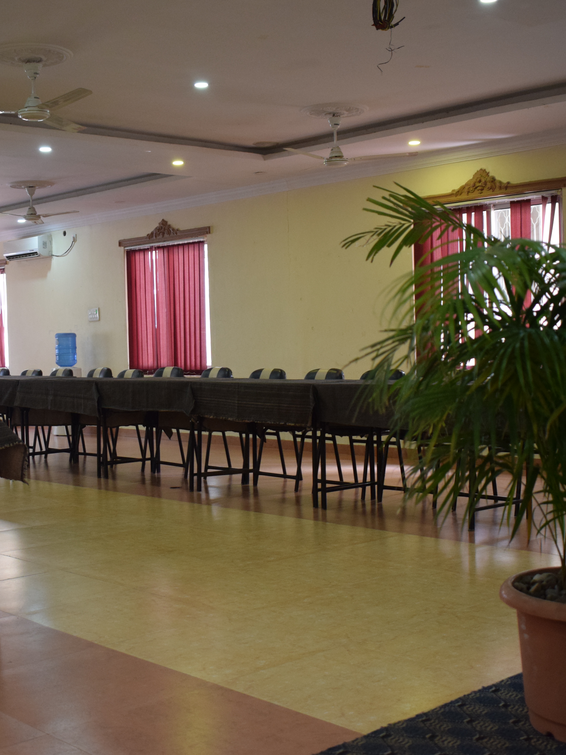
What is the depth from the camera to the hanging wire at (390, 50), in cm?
409.5
